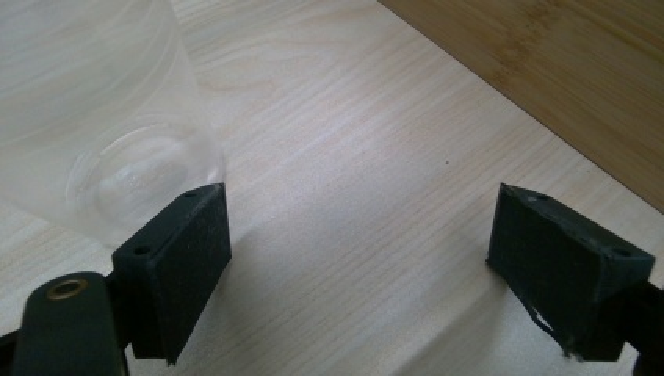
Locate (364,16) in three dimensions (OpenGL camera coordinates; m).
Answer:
(0.015, 0.079, -0.155)

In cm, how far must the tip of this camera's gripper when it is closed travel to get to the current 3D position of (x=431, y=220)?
2.3

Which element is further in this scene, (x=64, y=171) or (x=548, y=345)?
(x=64, y=171)

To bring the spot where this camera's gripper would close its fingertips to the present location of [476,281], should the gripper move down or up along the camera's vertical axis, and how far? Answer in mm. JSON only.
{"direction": "down", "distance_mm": 20}

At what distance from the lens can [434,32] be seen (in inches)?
5.63

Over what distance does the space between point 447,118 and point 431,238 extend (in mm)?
49

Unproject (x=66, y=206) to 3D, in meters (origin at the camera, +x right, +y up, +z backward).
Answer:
(-0.086, -0.006, -0.110)

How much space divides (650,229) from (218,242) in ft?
0.426

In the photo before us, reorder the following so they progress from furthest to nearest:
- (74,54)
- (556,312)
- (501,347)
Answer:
1. (74,54)
2. (501,347)
3. (556,312)

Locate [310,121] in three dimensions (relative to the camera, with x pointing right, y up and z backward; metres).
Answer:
(-0.008, 0.025, -0.127)

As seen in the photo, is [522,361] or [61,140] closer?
[522,361]

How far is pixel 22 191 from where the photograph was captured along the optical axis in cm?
11.2

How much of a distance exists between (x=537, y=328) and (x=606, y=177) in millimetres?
60

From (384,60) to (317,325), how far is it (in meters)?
0.106

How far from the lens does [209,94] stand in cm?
13.3

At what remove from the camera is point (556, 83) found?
11.3 cm

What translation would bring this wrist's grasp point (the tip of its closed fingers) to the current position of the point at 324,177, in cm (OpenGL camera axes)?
(-1.2, 1.1, -0.2)

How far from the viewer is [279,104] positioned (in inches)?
5.15

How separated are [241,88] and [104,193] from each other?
62 millimetres

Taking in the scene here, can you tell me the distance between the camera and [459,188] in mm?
113

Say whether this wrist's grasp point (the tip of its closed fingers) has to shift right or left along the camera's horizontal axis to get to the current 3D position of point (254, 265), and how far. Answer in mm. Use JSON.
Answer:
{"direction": "left", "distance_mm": 33}

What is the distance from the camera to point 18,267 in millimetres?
101

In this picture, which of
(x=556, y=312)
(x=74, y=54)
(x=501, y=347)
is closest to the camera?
(x=556, y=312)

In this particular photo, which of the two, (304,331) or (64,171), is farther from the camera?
(64,171)

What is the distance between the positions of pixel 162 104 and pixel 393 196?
94 mm

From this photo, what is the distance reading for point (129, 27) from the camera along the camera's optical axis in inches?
5.78

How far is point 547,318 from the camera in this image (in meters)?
0.071
